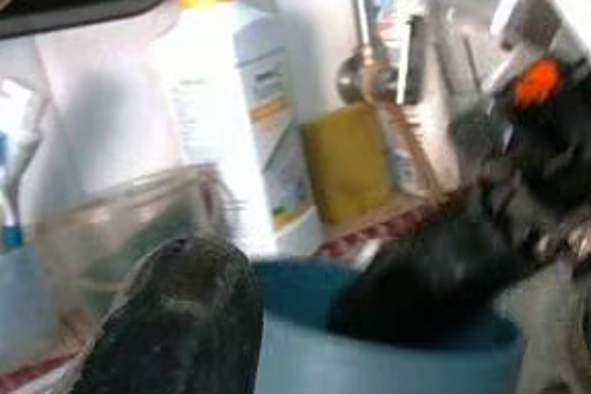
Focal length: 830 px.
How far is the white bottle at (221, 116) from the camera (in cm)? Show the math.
Physical span: about 8.5 cm
Endpoints: (177, 125), (293, 104)
Apparent span = sqrt((293 - 177)^2 + (125 - 104)^2) = 118 px
Distance = focal length * physical span / apparent span = 830 * 8.5 / 118 = 59.8 cm
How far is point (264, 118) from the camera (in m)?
0.59
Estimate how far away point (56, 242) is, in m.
0.53
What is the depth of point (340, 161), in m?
0.70
